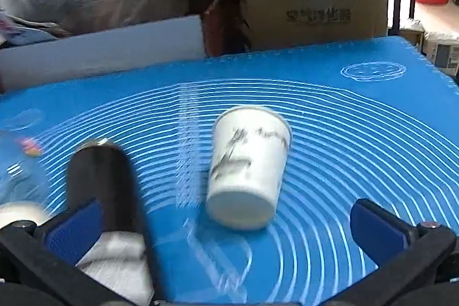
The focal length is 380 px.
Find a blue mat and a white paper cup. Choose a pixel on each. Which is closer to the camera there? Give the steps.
Blue mat: pixel (405, 145), depth ~ 34.7 cm
White paper cup: pixel (246, 168), depth ~ 27.1 cm
Compare the depths: 27.1 < 34.7
Closer to the camera: white paper cup
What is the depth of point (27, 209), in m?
0.24
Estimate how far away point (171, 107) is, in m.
0.45
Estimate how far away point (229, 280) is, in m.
0.25
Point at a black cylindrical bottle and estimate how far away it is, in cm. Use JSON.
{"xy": [109, 191], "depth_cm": 25.2}
